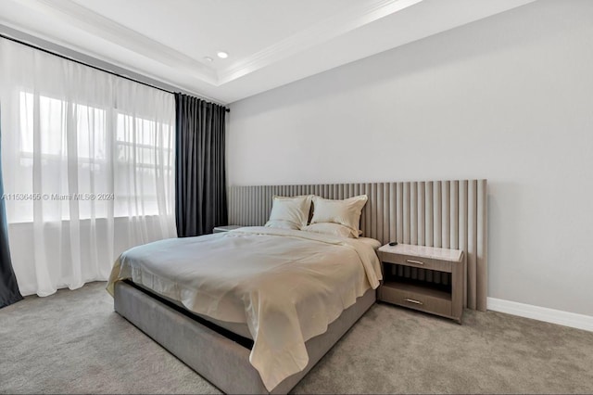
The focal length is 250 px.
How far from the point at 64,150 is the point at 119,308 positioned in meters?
1.95

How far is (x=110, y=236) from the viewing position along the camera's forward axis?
126 inches

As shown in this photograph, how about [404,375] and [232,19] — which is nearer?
[404,375]

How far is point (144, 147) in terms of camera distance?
11.6 ft

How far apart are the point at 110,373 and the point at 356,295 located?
1662mm

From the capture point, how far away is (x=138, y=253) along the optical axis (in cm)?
210

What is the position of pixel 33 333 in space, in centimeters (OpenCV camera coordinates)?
(-204, 105, 197)

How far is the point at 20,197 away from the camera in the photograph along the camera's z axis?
2621 mm

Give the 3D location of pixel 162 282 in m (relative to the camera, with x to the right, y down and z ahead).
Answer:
(-0.92, 0.58, 1.75)

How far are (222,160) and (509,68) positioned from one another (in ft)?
13.2

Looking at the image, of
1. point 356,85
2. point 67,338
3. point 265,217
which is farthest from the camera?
point 265,217

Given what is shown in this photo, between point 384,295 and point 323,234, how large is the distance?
820mm

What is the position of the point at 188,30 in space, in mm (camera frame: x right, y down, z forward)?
(-1192, -1846, 2801)

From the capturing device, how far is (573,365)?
1.59 meters

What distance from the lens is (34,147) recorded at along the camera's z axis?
265 centimetres

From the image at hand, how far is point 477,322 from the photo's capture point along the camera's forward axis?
2139 mm

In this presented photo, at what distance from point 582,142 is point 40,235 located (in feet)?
16.8

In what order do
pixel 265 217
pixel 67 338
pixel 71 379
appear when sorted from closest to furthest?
pixel 71 379
pixel 67 338
pixel 265 217

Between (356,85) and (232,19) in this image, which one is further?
(356,85)

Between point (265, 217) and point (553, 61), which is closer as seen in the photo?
point (553, 61)

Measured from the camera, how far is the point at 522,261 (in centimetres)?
227

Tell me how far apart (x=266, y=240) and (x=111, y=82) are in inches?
113

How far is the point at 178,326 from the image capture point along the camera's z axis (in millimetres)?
1620
